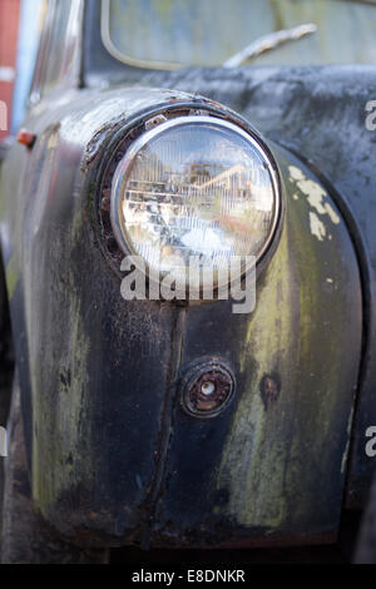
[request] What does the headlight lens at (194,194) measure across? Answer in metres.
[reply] It's about 0.175 metres across.
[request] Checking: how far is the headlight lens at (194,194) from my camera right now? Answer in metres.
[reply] It's roughly 1.034 metres from the lens.
